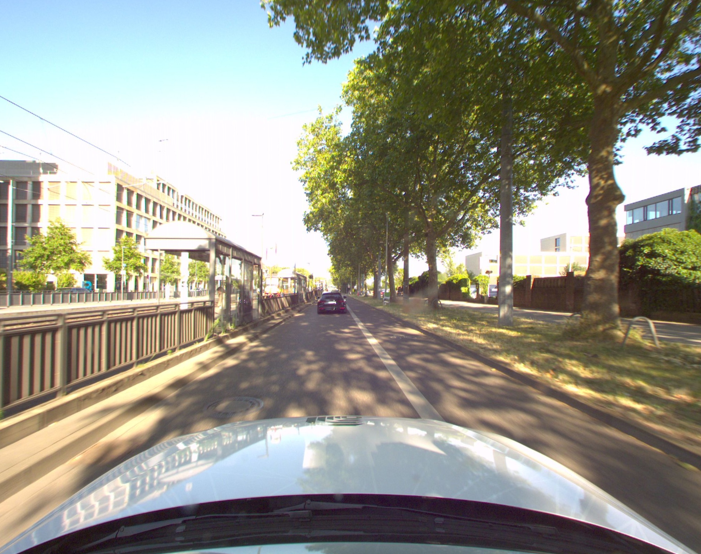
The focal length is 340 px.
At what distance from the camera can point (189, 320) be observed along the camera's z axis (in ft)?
23.2

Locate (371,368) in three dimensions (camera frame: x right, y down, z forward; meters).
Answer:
(0.38, 1.72, 6.50)

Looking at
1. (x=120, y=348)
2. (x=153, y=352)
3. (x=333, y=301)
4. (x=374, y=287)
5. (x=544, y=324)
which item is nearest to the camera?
(x=120, y=348)

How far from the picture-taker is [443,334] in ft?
34.1

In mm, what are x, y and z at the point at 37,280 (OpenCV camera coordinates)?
(-37534, 392, 38481)

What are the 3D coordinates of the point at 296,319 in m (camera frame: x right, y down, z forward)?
(-2.85, 2.19, 17.40)

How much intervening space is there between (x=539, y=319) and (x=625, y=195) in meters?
9.32

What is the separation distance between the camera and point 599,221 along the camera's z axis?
8.83 meters

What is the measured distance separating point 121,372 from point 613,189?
1102 cm

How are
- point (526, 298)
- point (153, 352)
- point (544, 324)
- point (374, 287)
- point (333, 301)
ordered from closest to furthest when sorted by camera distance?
point (153, 352), point (544, 324), point (333, 301), point (526, 298), point (374, 287)

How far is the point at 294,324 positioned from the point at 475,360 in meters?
9.37

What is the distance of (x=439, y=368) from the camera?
6.38m

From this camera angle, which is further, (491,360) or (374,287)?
(374,287)

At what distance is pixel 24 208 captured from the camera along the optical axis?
52600mm

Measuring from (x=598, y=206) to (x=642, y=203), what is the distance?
64.8 meters

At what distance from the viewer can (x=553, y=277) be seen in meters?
24.8

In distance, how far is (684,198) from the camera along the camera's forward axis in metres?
51.6

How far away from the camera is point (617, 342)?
817cm

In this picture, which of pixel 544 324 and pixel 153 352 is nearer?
pixel 153 352

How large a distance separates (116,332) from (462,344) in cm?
720

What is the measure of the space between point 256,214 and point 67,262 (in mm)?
31367

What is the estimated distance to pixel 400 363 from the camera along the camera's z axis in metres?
6.93

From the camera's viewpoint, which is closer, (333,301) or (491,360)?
(491,360)
